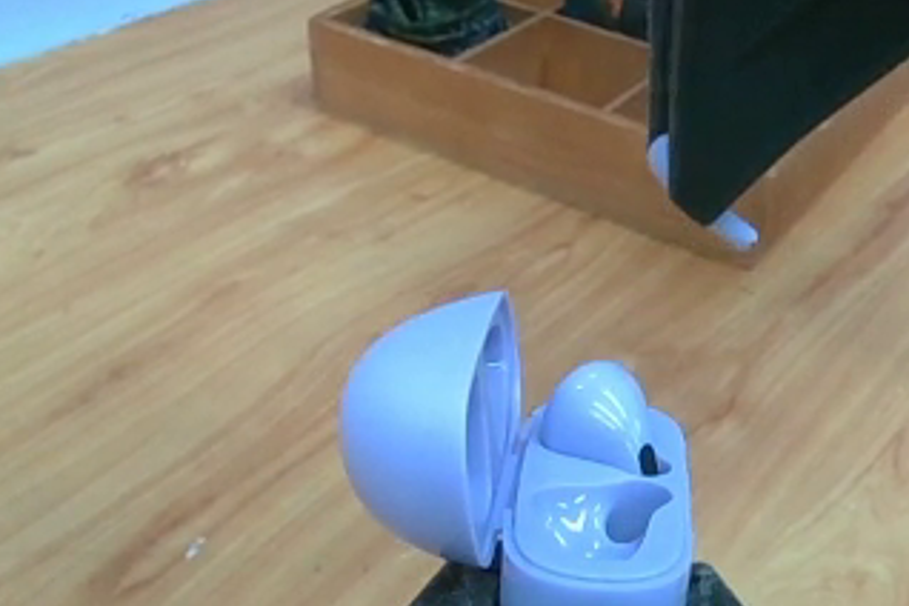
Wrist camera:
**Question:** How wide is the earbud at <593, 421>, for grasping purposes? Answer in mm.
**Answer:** ~11 mm

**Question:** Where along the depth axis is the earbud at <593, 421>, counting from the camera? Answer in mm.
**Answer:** ~132 mm

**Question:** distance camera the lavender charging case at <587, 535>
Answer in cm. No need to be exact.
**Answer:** ~12 cm

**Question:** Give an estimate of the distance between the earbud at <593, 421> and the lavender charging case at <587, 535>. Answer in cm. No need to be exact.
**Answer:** ~2 cm

